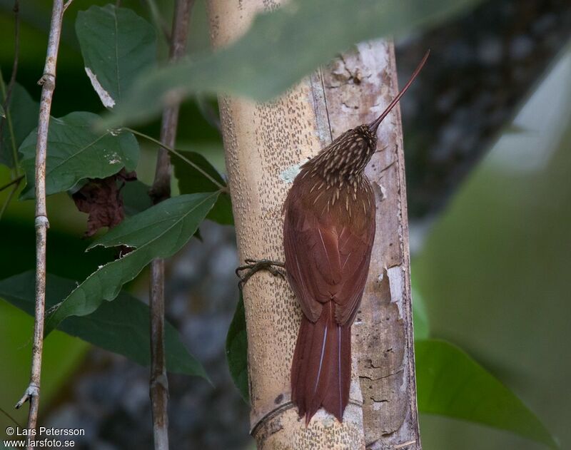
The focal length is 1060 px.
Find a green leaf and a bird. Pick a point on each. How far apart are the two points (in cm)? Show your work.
Green leaf: at (145, 245), depth ≈ 65.5 cm
Bird: at (331, 262), depth ≈ 67.3 cm
Gap in the image plane ≈ 11.6 cm
Depth gap = 67.3 − 65.5 = 1.8 cm
Straight-line distance = √(gap in the image plane² + depth gap²) = √(11.6² + 1.8²) = 11.7 cm
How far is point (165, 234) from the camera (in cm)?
66.2
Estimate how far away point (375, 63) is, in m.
0.69
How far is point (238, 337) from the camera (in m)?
0.68
